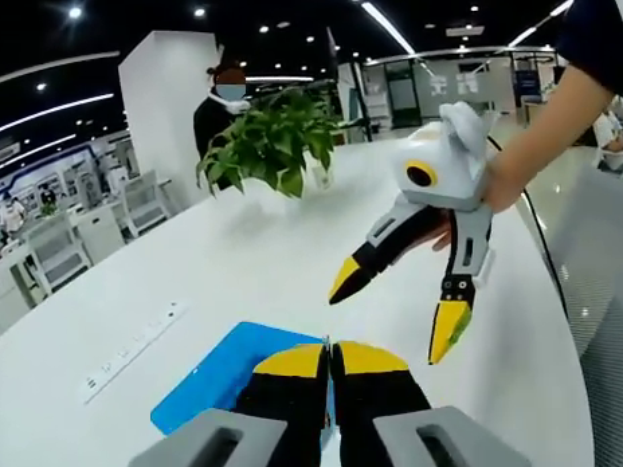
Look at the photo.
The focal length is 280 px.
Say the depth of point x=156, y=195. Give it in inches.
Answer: 101.4 in or so.
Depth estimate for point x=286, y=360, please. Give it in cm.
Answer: Estimated at 9.6 cm.
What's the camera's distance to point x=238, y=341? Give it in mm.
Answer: Roughly 304 mm from the viewpoint.
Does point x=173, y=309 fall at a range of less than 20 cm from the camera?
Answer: Nope.
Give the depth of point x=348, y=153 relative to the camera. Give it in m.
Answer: Depth: 1.535 m.
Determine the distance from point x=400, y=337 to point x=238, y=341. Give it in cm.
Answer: Best guess: 18.8 cm.
